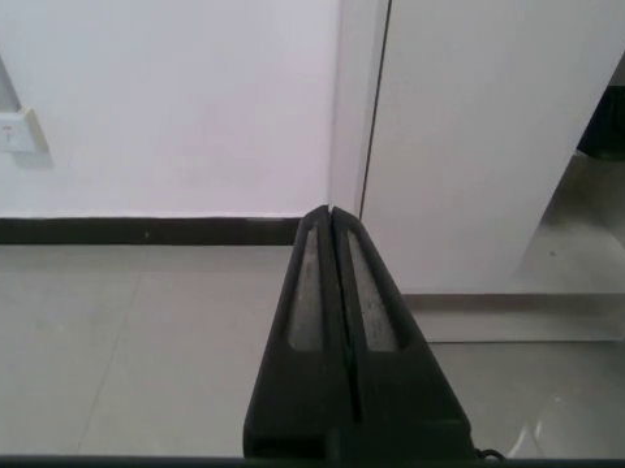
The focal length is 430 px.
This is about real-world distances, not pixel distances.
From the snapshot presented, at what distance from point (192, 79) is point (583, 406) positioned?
751 millimetres

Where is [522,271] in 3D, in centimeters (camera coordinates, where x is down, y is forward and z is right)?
(5.5, 63.6, 30.9)

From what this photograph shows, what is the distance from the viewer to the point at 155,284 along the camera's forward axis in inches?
28.84

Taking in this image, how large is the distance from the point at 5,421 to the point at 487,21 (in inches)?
29.00

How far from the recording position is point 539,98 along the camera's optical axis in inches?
16.78

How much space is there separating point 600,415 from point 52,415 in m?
0.77

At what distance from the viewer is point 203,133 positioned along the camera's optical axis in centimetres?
68.3

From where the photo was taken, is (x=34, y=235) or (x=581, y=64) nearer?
(x=581, y=64)

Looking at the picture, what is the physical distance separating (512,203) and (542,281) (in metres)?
0.19

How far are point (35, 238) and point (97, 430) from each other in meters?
0.41

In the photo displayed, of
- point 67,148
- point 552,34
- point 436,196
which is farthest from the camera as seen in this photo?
point 67,148

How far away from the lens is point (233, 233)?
0.80m

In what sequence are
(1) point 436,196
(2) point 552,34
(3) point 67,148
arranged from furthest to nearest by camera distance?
(3) point 67,148, (1) point 436,196, (2) point 552,34

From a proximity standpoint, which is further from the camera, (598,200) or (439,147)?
(598,200)

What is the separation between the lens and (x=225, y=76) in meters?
0.63

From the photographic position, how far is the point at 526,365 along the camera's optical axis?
66.7 centimetres

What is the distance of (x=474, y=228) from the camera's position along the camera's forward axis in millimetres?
526

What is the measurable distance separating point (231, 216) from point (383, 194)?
0.38m

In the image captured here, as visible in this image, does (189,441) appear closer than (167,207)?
Yes

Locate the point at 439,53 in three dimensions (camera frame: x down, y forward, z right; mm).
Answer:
(-163, 390, 114)

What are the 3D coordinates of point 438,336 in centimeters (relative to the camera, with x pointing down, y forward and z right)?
(16.3, 68.1, 19.9)

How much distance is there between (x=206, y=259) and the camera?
2.570 feet

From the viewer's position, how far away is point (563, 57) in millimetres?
403
